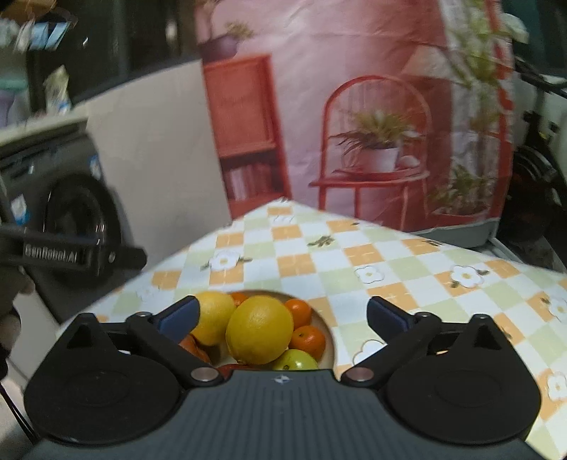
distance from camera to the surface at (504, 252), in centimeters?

97.2

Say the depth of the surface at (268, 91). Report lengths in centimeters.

70.3

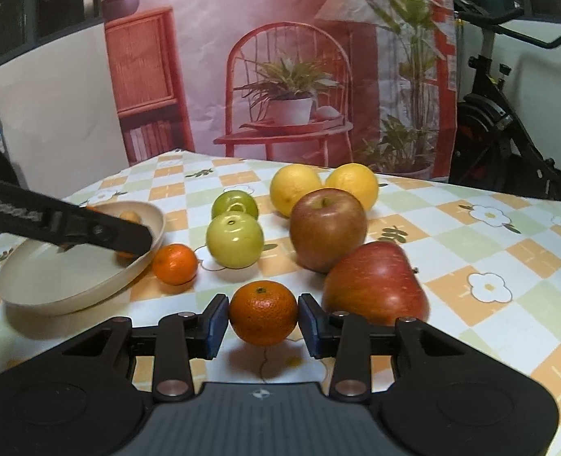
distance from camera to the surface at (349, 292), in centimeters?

14.8

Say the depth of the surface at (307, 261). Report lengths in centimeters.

22.9

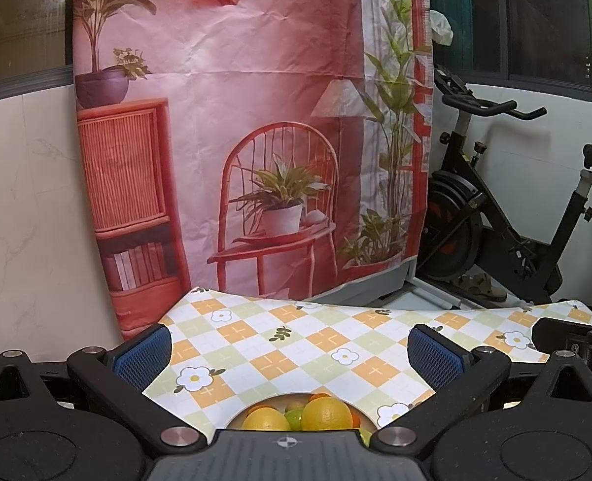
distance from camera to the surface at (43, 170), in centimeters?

89.1

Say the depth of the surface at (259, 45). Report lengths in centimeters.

87.8

